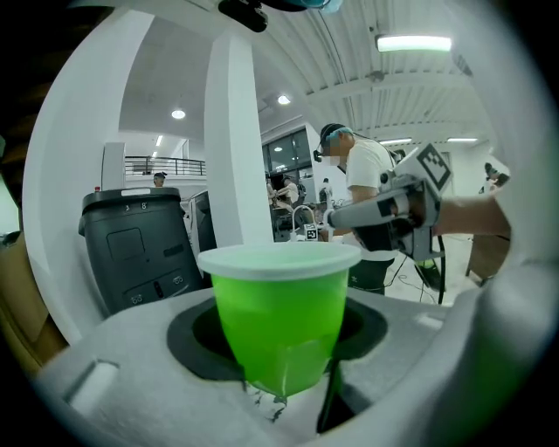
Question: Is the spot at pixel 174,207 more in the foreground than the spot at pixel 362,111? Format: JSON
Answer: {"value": true}

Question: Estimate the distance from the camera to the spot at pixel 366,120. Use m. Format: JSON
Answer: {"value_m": 2.31}

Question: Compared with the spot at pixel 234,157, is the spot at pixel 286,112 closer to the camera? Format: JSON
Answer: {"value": false}

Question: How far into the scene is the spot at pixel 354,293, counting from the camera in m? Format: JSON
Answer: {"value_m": 0.08}

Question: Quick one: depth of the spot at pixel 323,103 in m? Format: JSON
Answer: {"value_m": 1.81}

